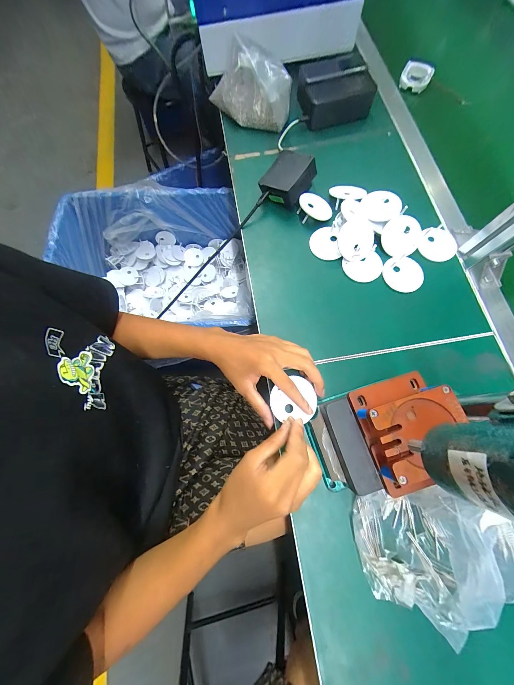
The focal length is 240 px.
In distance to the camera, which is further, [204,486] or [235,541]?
[204,486]

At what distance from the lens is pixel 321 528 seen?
300mm

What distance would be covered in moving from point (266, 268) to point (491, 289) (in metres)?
0.347

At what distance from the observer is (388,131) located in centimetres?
47.1

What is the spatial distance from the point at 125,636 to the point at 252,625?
0.896 m

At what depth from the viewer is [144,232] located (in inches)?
28.28

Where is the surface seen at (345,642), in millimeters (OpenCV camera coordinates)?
(100, 339, 274)

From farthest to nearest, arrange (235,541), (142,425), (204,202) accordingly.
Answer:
(204,202), (142,425), (235,541)

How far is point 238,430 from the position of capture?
47.1 cm

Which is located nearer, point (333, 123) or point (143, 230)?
point (333, 123)

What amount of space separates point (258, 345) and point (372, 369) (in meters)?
0.173

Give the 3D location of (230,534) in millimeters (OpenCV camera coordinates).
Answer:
(-30, 213, 268)

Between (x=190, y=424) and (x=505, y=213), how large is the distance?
573 mm

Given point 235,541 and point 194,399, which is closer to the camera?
point 235,541

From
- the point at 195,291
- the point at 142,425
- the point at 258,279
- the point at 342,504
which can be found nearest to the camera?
the point at 342,504

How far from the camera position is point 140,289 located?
0.802m

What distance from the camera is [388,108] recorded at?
1.532ft

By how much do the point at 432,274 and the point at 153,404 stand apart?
488 mm

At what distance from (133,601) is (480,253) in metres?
0.643

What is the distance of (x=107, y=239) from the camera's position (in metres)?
0.720

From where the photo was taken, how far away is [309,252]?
15.97 inches

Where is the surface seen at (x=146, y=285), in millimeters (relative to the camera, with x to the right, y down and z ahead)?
(-366, -190, 803)

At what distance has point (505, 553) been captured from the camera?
11.16 inches
